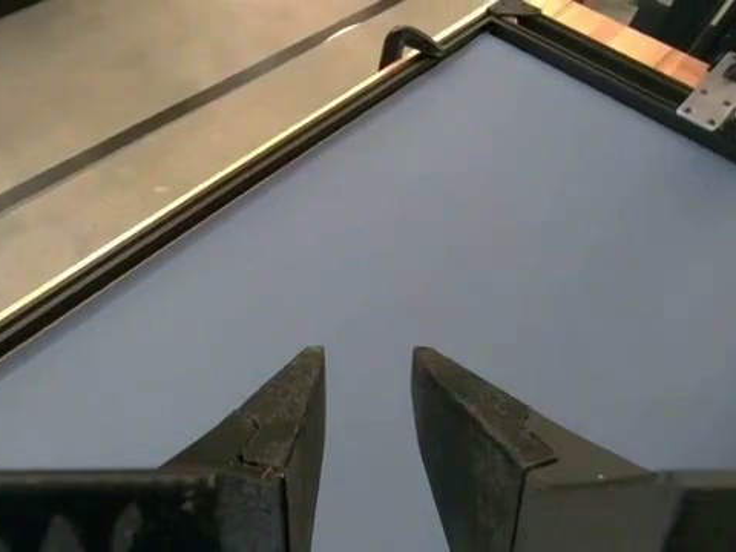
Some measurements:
Out of point (522,239) and point (695,422), which one is the farther away?
Answer:
point (522,239)
Compared with point (637,417), is point (39,100) closer to the camera? Yes or no?
Answer:
no
dist point (522,239) to point (120,86)?
Answer:
1.91 meters
